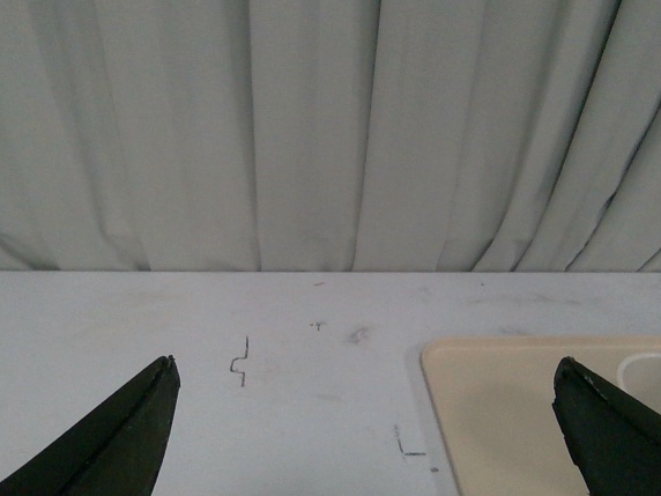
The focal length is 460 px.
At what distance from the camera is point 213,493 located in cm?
33.1

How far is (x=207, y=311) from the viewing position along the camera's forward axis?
532 mm

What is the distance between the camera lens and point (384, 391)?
431mm

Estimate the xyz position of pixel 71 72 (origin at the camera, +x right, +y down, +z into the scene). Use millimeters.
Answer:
(-256, -173, 448)

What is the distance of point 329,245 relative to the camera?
0.583 meters

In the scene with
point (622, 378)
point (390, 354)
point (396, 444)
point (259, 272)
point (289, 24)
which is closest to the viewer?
point (622, 378)

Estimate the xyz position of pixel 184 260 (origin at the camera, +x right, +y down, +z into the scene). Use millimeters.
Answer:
(-189, 17, 590)

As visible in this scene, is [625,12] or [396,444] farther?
[625,12]

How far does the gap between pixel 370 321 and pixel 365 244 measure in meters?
0.103

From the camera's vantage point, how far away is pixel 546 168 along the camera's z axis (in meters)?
0.530

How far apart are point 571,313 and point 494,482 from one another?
0.926 ft

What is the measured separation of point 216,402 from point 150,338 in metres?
0.126

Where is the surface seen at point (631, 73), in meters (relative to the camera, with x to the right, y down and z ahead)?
(0.296, -0.172, 0.466)

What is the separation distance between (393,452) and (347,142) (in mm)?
307

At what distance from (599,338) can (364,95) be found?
1.178 ft

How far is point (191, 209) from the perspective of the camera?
537 mm

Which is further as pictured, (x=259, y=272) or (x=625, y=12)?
(x=259, y=272)

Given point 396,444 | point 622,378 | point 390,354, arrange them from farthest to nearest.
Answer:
point 390,354 → point 396,444 → point 622,378

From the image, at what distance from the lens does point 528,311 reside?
1.826 feet

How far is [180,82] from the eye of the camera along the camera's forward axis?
45.1cm

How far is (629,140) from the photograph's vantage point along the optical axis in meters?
0.510

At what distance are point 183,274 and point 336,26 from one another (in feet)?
1.176

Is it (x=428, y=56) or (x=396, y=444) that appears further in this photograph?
(x=428, y=56)
